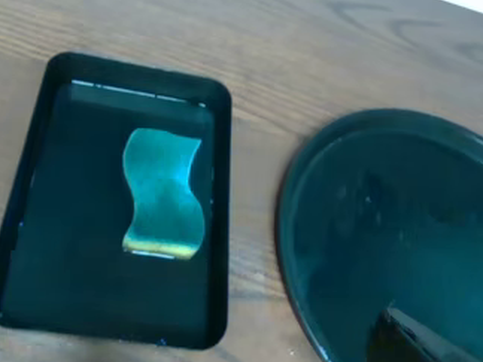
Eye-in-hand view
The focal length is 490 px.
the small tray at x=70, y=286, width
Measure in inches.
7.6 inches
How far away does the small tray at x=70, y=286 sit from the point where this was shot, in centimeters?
40.6 centimeters
